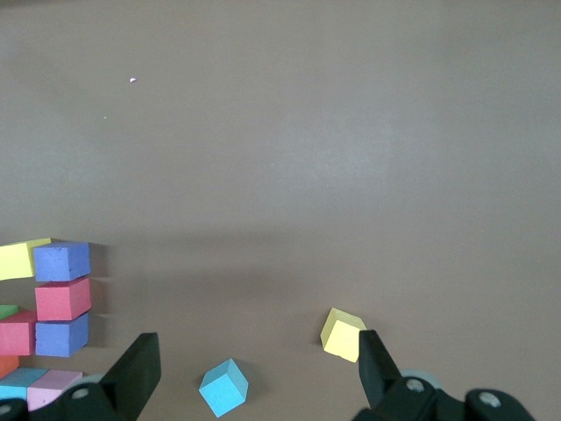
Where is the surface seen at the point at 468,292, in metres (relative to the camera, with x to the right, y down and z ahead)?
(0.344, 0.149, 0.623)

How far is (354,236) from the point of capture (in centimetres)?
62.0

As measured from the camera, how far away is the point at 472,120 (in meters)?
0.60

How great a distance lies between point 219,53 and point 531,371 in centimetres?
82.3

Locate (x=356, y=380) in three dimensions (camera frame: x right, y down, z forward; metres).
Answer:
(0.140, 0.320, 0.641)

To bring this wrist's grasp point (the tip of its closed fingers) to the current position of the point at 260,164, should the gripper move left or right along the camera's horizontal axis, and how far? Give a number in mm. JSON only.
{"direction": "left", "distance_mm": 28}

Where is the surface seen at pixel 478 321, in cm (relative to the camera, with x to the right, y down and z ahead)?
(36.5, 20.4, 62.7)

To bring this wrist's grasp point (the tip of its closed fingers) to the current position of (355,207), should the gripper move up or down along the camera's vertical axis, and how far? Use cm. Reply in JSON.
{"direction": "up", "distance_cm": 6.8}

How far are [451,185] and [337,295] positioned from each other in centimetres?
28.7

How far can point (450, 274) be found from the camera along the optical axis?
0.62 meters

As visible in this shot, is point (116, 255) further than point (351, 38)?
Yes

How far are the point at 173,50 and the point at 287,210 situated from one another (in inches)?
13.85

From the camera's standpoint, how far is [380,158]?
23.95 inches

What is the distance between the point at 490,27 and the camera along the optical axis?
0.59 meters

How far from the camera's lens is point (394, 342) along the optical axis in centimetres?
63.3

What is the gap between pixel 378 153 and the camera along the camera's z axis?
60.8 centimetres

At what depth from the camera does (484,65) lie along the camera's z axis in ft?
1.94

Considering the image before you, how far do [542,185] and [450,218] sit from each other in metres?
0.17

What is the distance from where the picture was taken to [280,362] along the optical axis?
2.104ft

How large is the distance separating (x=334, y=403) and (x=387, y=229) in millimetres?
349

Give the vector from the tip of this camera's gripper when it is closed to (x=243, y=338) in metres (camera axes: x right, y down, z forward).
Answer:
(-0.063, 0.180, 0.476)

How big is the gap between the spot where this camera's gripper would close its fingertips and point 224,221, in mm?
472

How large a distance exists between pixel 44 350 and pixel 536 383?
90.1cm
